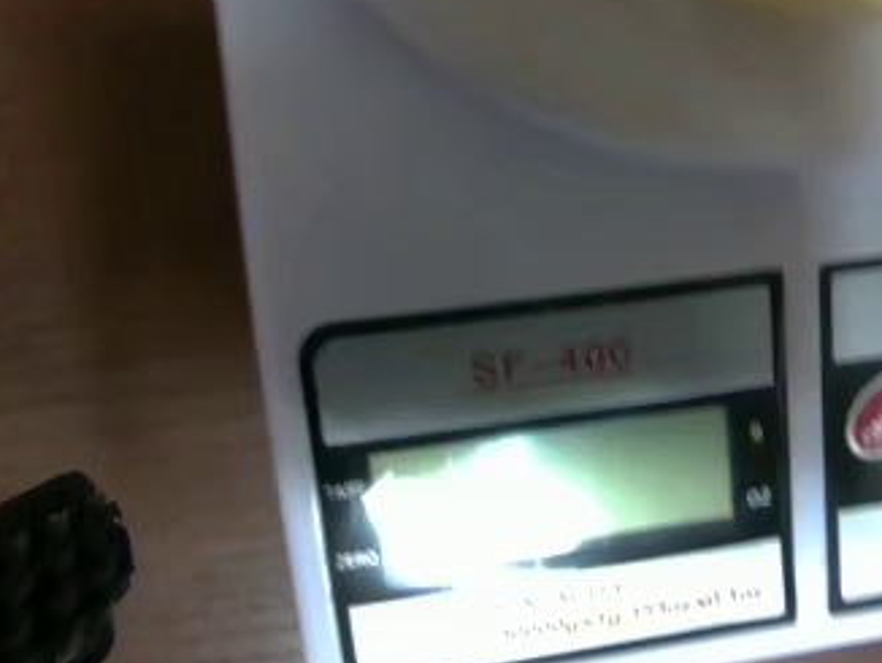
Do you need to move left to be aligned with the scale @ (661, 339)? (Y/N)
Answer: N
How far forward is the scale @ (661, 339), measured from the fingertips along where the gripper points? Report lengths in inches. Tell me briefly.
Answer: Looks like 1.3 in.
